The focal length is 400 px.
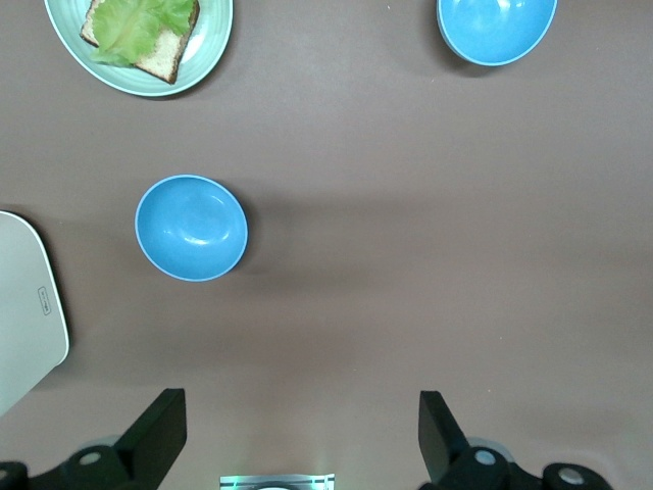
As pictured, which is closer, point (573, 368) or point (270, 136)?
point (270, 136)

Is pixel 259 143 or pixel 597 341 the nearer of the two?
pixel 259 143

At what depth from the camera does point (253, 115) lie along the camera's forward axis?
50.0 cm

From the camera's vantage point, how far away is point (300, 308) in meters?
0.587

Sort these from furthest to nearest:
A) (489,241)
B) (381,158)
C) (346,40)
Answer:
1. (489,241)
2. (381,158)
3. (346,40)

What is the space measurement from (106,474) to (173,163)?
0.470 meters

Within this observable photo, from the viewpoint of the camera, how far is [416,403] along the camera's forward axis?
2.152 feet

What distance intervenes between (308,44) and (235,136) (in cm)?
14.4

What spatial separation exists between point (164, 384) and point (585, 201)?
2.251 ft

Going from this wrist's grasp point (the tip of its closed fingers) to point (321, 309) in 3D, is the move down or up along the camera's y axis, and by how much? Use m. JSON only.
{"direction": "down", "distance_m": 0.028}

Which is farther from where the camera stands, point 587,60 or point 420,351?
point 420,351

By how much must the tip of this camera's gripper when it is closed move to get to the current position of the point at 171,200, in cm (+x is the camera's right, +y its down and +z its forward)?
(-18.9, -12.4, 33.5)

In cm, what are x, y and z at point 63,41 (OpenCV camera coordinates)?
(-29.7, -23.2, 43.8)

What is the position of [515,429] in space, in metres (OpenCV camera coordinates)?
(0.327, 0.315, 0.688)

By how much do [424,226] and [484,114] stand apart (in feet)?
0.542

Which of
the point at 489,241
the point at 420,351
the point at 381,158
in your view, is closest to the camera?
the point at 381,158

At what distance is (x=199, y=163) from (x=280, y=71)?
15.5cm

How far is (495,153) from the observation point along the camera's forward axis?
535mm

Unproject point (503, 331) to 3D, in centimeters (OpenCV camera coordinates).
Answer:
(27.5, 13.0, 62.4)

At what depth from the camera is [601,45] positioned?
501mm

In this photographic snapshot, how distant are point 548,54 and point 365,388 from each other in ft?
1.775

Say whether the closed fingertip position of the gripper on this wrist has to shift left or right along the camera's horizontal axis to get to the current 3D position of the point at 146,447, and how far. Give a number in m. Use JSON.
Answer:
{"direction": "left", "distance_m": 0.045}

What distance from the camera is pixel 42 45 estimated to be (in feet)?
1.506

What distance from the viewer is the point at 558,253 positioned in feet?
1.929

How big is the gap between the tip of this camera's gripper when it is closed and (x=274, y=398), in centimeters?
50.8

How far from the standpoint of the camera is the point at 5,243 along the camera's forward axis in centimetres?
46.7

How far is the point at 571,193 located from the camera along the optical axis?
1.837 ft
